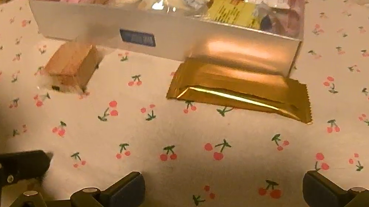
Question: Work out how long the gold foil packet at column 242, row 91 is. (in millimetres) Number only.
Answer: 106

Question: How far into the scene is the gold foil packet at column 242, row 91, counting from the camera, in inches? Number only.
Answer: 7.5

